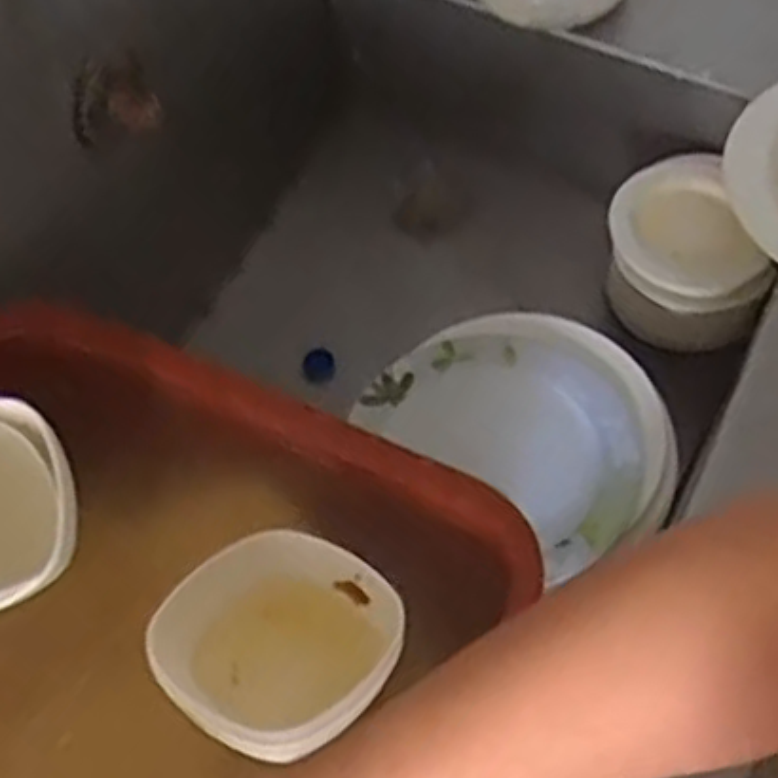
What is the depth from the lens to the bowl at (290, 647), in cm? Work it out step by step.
Edge pixels: (191, 724), (358, 557)
Real span across the line of sight: about 14.1 cm
Apparent span = sqrt((358 - 191)^2 + (724 - 557)^2) = 236 px
Focal length: about 1100 px
Distance = focal length * real span / apparent span = 1100 * 14.1 / 236 = 65.7 cm
